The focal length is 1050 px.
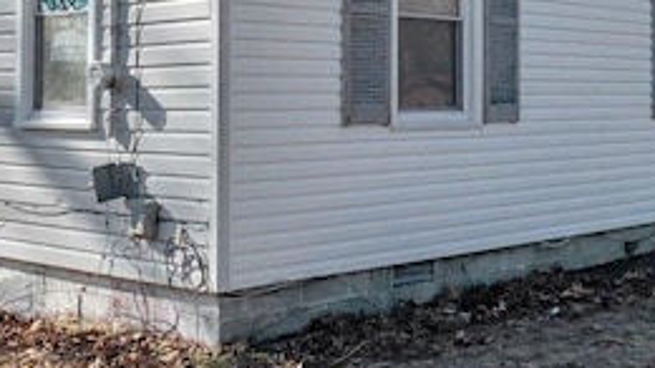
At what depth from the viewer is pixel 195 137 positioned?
19.1 ft

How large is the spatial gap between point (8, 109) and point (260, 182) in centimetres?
214

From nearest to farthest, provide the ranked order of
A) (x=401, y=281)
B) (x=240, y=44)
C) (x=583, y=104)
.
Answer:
(x=240, y=44) → (x=401, y=281) → (x=583, y=104)

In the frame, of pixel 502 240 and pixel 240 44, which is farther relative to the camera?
pixel 502 240

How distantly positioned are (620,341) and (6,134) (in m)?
4.12

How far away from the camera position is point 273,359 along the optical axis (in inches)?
227

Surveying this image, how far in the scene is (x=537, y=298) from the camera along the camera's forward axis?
23.5ft

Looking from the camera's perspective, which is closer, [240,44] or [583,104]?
[240,44]

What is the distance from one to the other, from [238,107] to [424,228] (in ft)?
5.66

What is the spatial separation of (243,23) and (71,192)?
5.49 feet

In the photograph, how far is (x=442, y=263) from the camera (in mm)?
7028

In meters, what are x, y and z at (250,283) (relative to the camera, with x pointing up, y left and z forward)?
(-0.53, 0.40, 5.89)

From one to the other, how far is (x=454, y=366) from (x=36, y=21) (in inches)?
137

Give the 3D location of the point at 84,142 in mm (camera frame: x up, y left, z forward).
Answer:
(260, 1433, 6546)

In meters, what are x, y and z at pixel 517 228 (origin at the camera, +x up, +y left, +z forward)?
(-0.32, -1.37, 7.52)

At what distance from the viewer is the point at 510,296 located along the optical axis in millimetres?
7139

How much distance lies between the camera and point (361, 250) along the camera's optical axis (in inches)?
255

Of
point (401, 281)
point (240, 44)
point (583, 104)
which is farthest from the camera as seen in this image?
point (583, 104)

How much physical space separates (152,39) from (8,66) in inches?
58.8

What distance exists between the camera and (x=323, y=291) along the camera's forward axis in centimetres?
634

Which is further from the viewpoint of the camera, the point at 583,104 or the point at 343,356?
the point at 583,104

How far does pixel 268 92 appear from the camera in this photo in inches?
233

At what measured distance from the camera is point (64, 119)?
6.65m
